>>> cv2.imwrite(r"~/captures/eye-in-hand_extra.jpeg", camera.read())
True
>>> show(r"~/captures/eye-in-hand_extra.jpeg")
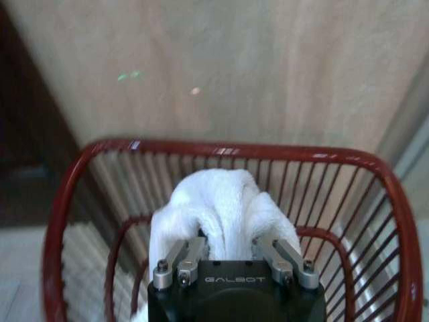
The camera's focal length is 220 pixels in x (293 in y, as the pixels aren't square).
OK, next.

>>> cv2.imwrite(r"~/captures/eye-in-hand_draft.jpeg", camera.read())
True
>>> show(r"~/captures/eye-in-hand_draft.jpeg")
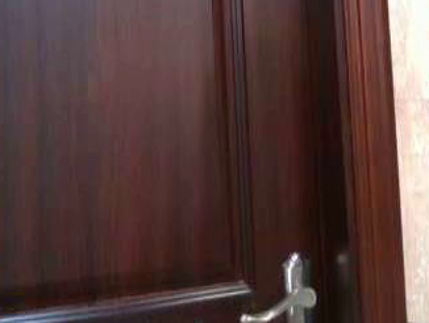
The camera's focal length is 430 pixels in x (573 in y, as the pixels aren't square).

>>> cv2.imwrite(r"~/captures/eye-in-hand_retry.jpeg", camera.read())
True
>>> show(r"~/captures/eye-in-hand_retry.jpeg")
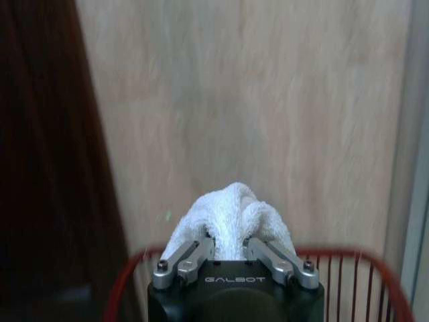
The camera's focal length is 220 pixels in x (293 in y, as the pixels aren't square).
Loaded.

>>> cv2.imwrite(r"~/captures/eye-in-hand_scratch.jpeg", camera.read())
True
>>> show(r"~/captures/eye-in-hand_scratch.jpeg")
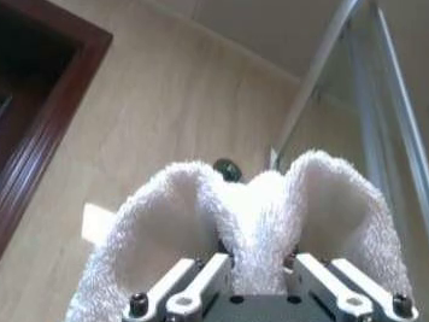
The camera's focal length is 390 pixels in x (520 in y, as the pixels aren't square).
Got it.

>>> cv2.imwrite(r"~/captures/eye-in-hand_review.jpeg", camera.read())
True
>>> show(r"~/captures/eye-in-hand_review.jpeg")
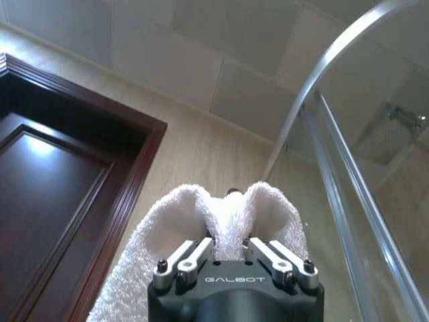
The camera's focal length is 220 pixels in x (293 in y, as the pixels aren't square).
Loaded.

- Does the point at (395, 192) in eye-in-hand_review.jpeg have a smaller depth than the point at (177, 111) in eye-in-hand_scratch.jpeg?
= Nope
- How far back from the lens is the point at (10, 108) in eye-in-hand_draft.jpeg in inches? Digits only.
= 25.1
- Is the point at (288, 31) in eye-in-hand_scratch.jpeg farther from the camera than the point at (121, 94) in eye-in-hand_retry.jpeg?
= Yep
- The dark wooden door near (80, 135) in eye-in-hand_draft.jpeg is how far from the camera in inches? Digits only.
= 25.5
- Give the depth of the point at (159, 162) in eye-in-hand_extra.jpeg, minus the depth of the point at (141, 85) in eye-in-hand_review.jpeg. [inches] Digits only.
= -34.7
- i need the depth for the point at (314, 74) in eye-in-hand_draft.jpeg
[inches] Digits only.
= 27.0
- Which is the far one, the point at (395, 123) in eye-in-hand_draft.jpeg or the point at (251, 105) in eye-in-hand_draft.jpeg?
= point at (251, 105) in eye-in-hand_draft.jpeg
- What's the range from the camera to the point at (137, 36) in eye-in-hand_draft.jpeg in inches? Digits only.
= 26.4
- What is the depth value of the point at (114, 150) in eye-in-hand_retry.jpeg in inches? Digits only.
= 16.6
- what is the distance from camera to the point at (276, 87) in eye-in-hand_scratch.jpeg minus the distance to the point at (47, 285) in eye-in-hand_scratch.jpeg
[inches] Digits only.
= 19.7
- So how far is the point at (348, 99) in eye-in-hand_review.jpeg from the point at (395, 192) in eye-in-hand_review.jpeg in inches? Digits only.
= 23.2
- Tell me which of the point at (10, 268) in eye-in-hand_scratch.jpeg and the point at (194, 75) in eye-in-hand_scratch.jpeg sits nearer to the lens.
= point at (10, 268) in eye-in-hand_scratch.jpeg
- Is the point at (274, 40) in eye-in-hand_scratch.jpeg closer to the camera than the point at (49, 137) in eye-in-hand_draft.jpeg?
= Nope
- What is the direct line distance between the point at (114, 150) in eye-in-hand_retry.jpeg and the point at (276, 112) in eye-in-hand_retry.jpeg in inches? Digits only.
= 12.3
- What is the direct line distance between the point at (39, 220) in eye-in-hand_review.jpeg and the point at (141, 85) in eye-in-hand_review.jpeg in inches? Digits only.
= 27.7
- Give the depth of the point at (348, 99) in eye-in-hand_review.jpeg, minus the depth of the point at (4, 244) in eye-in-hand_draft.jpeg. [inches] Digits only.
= 19.7
